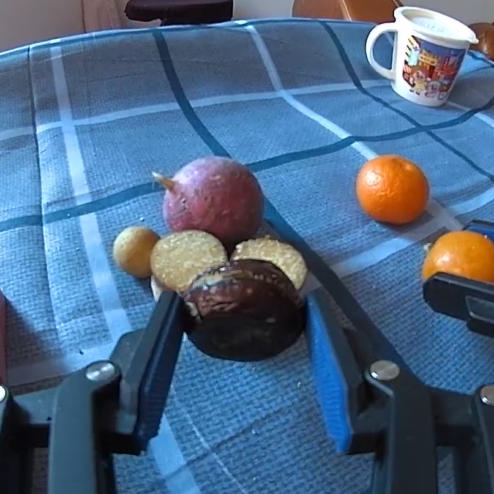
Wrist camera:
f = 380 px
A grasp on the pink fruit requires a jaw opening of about 4.9 centimetres.
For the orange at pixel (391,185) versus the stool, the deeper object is the stool.
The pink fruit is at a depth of 17.0 centimetres.
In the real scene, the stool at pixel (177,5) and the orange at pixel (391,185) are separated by 187.4 centimetres, point to point.
